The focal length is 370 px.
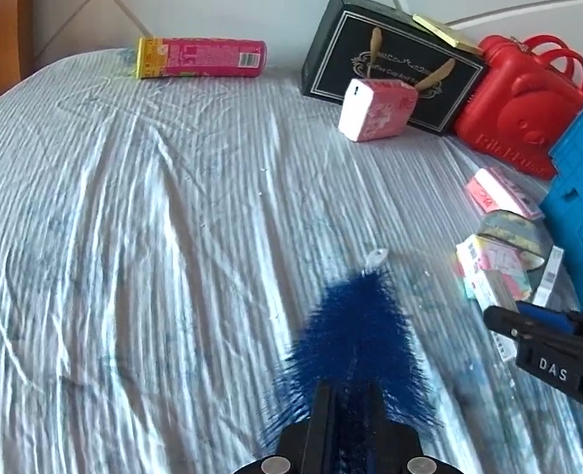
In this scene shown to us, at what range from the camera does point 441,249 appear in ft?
1.51

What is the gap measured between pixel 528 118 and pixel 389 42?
300 millimetres

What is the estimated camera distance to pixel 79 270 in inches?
12.39

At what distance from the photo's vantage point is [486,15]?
1.929 ft

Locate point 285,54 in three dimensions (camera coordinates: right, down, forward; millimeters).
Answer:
(-23, -363, 683)

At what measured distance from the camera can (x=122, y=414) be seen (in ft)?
0.81

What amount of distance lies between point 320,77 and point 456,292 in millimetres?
413

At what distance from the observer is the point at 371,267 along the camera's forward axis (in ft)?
1.33

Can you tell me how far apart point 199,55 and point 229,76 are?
7.5cm

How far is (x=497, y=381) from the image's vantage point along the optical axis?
0.35 meters

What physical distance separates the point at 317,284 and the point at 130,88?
0.43 metres

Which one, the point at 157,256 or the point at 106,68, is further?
the point at 106,68

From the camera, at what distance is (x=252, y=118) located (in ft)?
1.76

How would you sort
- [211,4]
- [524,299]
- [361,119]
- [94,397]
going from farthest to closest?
[211,4] > [361,119] > [524,299] > [94,397]

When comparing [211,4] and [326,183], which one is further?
[211,4]

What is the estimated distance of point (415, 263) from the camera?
1.413ft

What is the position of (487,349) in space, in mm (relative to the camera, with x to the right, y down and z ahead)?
(225, 126, 373)
